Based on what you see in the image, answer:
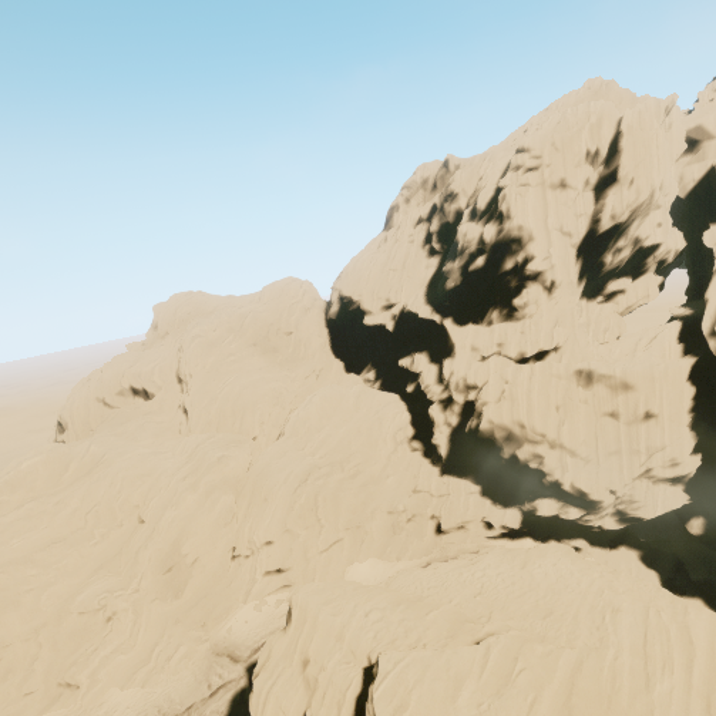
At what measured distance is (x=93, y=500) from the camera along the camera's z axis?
1670 inches

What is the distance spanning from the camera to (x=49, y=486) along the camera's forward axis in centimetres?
4353

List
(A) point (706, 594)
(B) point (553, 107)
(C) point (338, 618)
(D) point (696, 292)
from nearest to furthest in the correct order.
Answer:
(C) point (338, 618) < (A) point (706, 594) < (D) point (696, 292) < (B) point (553, 107)

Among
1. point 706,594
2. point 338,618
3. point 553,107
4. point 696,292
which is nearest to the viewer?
point 338,618

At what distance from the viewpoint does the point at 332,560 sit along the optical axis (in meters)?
43.4

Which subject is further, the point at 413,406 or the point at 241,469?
the point at 413,406

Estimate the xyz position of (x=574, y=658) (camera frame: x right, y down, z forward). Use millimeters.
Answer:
(9689, 13348, 20501)

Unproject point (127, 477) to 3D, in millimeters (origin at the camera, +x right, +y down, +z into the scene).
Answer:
(-21303, 11015, 43639)

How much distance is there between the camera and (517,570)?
101 feet

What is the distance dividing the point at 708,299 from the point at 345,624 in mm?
41580

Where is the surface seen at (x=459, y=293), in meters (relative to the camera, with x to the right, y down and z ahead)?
(10.72, -6.79, 47.26)

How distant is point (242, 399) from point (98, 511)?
17.4m

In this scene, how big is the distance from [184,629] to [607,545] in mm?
37856

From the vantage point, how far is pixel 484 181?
47.0 metres

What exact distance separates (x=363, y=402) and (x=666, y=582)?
33057 millimetres

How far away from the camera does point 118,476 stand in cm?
4353

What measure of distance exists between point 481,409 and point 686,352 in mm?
19412

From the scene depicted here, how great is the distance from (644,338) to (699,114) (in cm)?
3220

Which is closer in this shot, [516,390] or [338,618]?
[338,618]

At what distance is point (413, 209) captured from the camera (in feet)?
206

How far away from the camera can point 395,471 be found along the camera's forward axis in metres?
49.1

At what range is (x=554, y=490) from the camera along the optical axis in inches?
1602

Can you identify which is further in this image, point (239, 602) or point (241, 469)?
point (241, 469)
